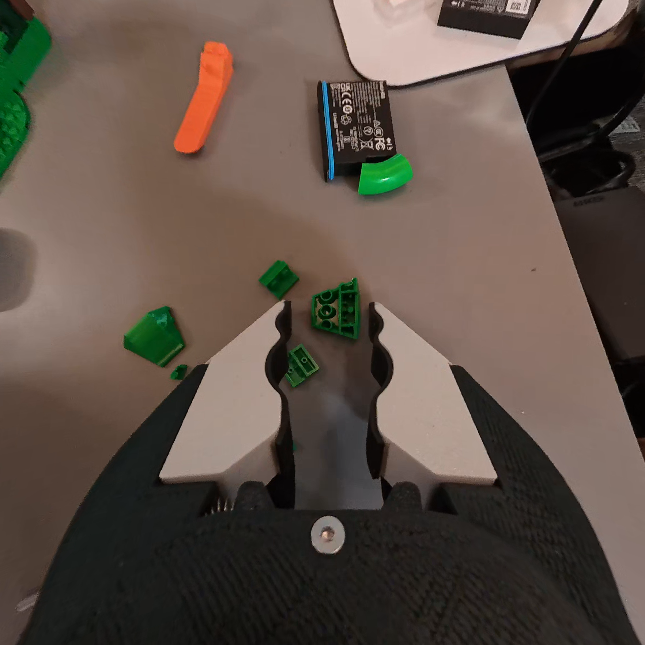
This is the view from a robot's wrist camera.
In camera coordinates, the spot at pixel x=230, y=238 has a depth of 172 millimetres.
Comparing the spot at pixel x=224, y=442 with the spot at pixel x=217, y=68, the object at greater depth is the spot at pixel x=217, y=68.
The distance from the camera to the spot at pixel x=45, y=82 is 210 millimetres.
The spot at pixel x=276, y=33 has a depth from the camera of 200 millimetres.
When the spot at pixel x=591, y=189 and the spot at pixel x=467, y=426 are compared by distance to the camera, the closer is the spot at pixel x=467, y=426.
